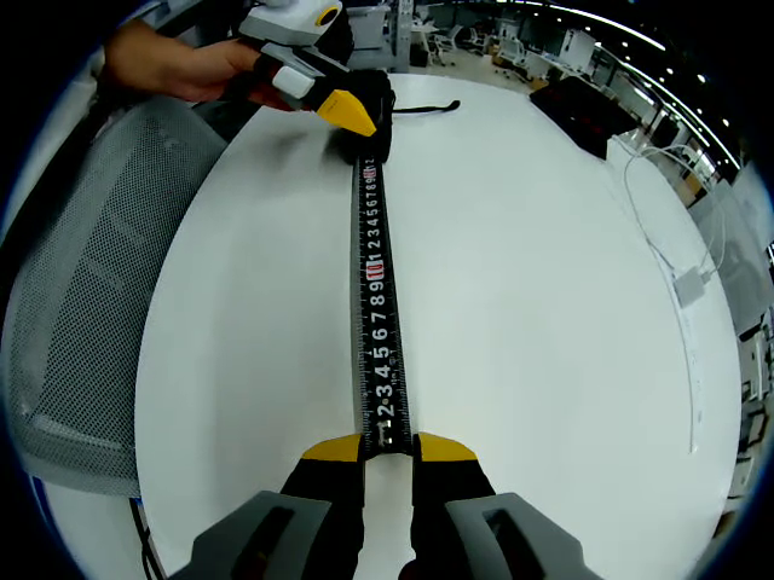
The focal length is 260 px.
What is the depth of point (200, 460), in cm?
11.3
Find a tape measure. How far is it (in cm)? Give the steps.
Pixel: (377, 325)
Edge pixels: (354, 307), (396, 303)
Span in the image = sqrt((396 - 354)**2 + (307 - 303)**2) = 42 px
True span ~ 2.4 cm
Depth = focal length * true span / span in the image = 260 * 2.4 / 42 = 14.9 cm
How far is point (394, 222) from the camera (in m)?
0.185
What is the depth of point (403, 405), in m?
0.116
